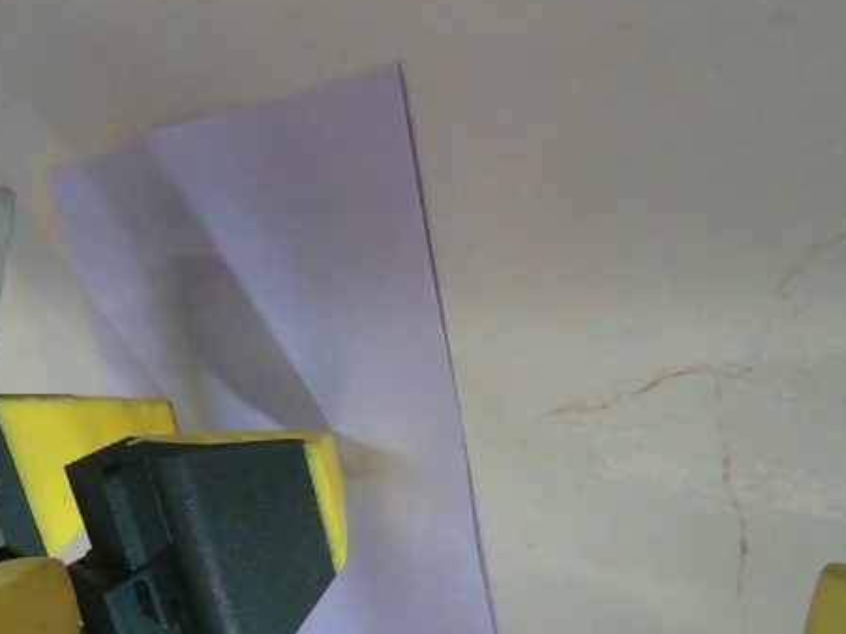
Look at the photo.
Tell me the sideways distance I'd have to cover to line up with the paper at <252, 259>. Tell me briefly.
It's 2.2 inches left.

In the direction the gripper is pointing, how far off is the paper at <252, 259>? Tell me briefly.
5.1 inches along the approach axis.

